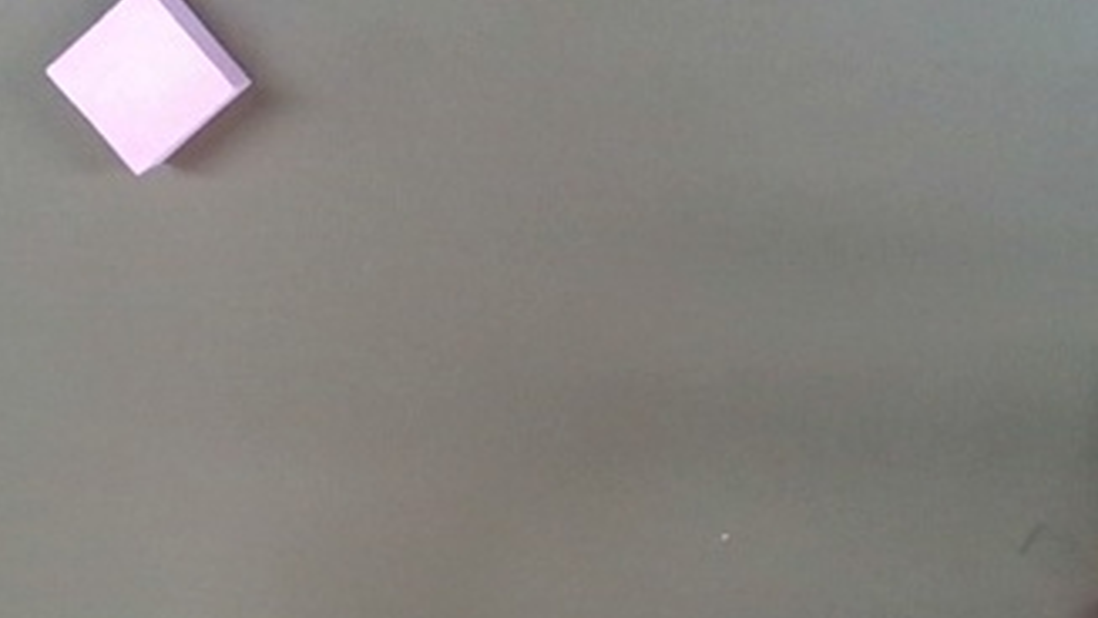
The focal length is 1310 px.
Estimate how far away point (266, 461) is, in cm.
66.8
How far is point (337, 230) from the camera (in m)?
0.64
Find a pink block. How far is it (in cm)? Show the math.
Pixel: (152, 78)
Edge pixels: (94, 123), (202, 27)
Size in the image = sqrt((202 - 94)^2 + (123 - 27)^2) = 144 px
Actual size ≈ 6.4 cm
Distance = focal length * actual size / size in the image = 1310 * 6.4 / 144 = 58.2 cm
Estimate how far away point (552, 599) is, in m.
0.68
